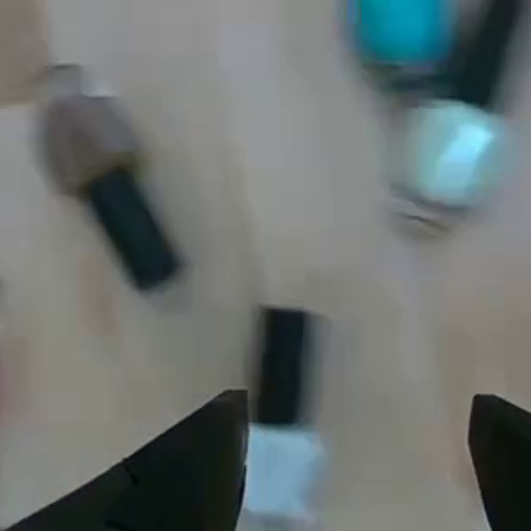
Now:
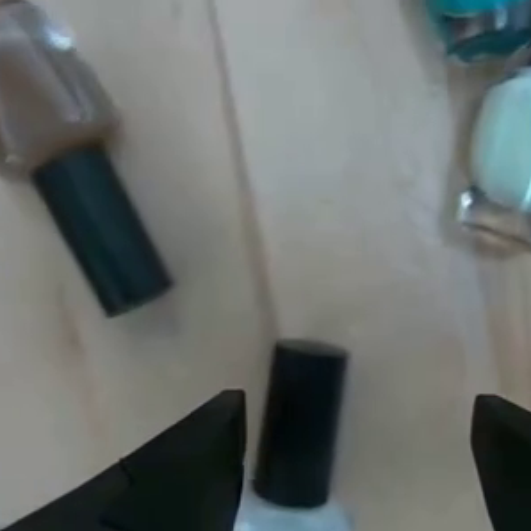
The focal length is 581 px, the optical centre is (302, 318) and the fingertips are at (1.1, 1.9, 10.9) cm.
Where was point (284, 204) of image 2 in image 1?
[267, 203]
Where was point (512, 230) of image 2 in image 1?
[434, 219]
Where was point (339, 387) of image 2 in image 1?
[312, 337]
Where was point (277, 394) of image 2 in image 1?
[268, 343]
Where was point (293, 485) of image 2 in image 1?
[279, 410]
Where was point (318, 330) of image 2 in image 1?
[296, 296]
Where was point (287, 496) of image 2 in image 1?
[275, 418]
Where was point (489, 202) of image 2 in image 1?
[413, 198]
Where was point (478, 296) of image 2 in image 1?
[414, 269]
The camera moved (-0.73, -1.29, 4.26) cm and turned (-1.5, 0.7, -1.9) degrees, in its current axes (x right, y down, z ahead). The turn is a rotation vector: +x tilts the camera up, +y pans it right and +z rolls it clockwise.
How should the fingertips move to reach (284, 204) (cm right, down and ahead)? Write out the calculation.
Match in image 1: (267, 203)
Lens distortion: small
Corrected for the turn = (267, 203) rotated by (1.5, -0.7, 1.9) degrees = (264, 186)
Shift in x = 264 - 284 = -20 px
Pixels from centre = 264 - 302 = -38 px
Depth = (focal length * move right - pixels from centre * move ahead) / shift = (581 * (-0.73) - (-38) * 4.26) / (-20) = (-424.13 - (-161.88)) / (-20) = -262.25 / (-20) = 13.1 cm
Right of the camera = (x - centre x) * depth / focal length = (284 - 302) * 13.1 / 581 = -0.4 cm
Down from the camera = (y - centre y) * depth / focal length = (204 - 318) * 13.1 / 581 = -2.6 cm
From the fingertips = (right, down, depth) - fingertips = (-0.4, -2.6, 13.1) - (1.1, 1.9, 10.9) = (-1.5, -4.5, 2.2) cm
Would closing now pinch that exact spot? no
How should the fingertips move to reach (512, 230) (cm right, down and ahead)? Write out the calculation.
Match in image 1: (434, 219)
Lens distortion: small
Corrected for the turn = (434, 219) rotated by (1.5, -0.7, 1.9) degrees = (431, 208)
Shift in x = 431 - 512 = -81 px
Pixels from centre = 431 - 302 = 129 px
Depth = (focal length * move right - pixels from centre * move ahead) / shift = (581 * (-0.73) - 129 * 4.26) / (-81) = (-424.13 - 549.54) / (-81) = -973.67 / (-81) = 12.0 cm
Right of the camera = (x - centre x) * depth / focal length = (512 - 302) * 12.0 / 581 = 4.3 cm
Down from the camera = (y - centre y) * depth / focal length = (230 - 318) * 12.0 / 581 = -1.8 cm
From the fingertips = (right, down, depth) - fingertips = (4.3, -1.8, 12.0) - (1.1, 1.9, 10.9) = (3.2, -3.7, 1.1) cm
Would closing now pinch that exact spot? no
